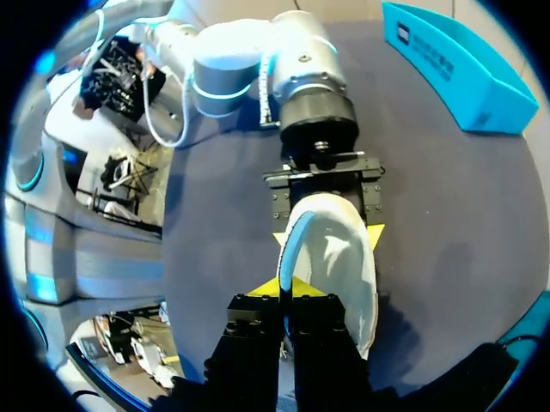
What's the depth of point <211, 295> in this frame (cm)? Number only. 26
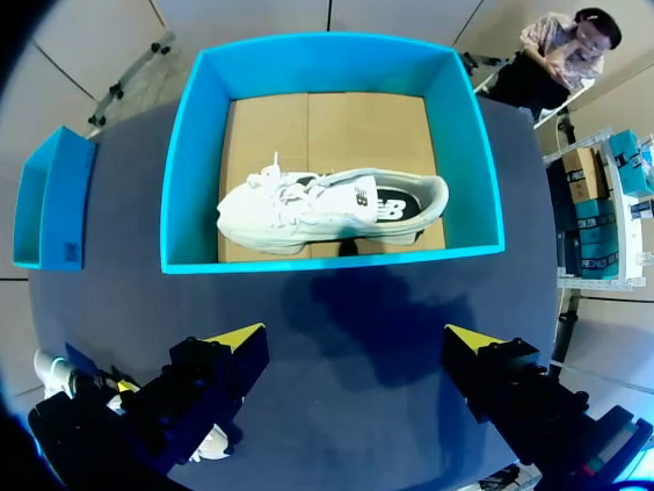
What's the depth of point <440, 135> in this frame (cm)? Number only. 33
